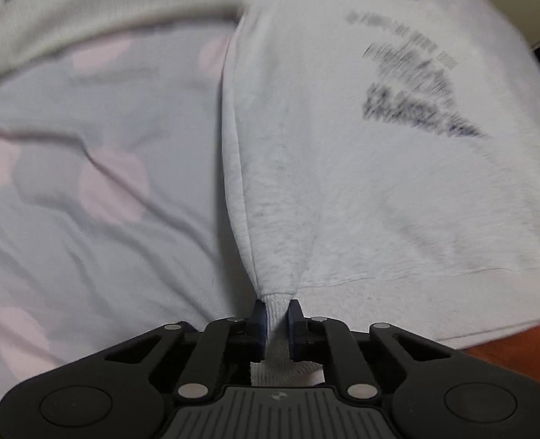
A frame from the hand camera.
What's the depth to the surface at (148,259), in centimetres? No need to be exact.

Around 17 cm.

Estimate depth: the surface at (138,279). [centimetres] No need to be exact.

Roughly 17 cm.

Can you tell if the surface at (168,61) is closer to the camera than the surface at (93,223)?

No

Give me the depth of the surface at (270,427). [centimetres] No need to be exact.

It's roughly 5 cm from the lens.

the camera and the surface at (139,47) more than 48 cm apart?

No

How far is the surface at (308,391) from where the picture was taken, in centimetres? No need to be exact.

Roughly 6 cm from the viewpoint.

The surface at (138,279) and the surface at (139,47): distance, in centimetres? No need to be exact.

About 21 cm apart.

